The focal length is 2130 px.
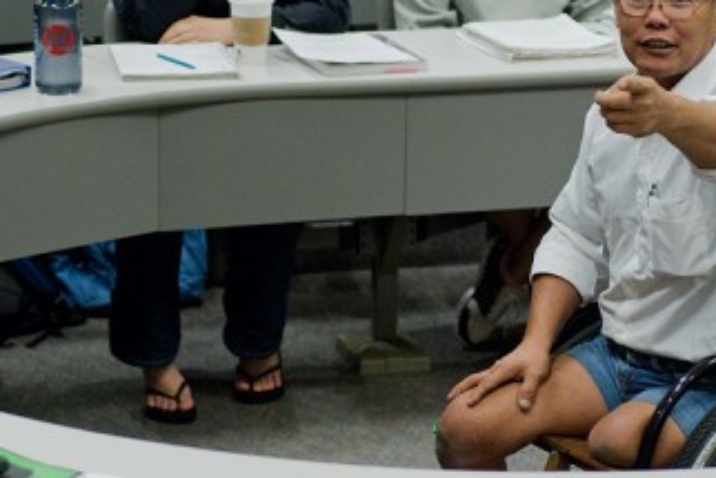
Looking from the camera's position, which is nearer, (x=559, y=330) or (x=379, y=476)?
(x=379, y=476)

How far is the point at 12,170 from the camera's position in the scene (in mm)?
3894

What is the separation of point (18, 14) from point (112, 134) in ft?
4.12

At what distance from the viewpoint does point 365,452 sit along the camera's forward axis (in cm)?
420

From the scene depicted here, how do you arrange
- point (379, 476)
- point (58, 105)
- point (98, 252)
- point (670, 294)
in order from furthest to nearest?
point (98, 252)
point (58, 105)
point (670, 294)
point (379, 476)

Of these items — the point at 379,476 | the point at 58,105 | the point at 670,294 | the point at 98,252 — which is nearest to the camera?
the point at 379,476

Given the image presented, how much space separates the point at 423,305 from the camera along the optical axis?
16.2ft

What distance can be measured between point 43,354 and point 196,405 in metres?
0.41

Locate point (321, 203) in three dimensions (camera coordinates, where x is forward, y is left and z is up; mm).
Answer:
(4215, 73, 70)

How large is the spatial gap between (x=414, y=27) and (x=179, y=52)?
0.65 m

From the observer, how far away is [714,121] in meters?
2.98

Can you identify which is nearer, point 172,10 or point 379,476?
point 379,476

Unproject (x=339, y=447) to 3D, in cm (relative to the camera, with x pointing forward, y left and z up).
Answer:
(422, 4, -41)

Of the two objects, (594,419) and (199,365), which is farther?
(199,365)

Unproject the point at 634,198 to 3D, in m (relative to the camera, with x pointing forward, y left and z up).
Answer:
(3.26, -0.42, 0.06)

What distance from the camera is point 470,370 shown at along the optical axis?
4613mm

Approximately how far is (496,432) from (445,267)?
6.48 feet

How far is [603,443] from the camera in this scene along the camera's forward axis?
3135 millimetres

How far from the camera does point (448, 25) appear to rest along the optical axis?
4703mm

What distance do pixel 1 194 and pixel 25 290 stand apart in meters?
0.86

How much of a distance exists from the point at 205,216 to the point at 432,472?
1765mm

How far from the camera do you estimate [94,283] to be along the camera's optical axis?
4.80 m

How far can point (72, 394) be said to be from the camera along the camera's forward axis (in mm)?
4434
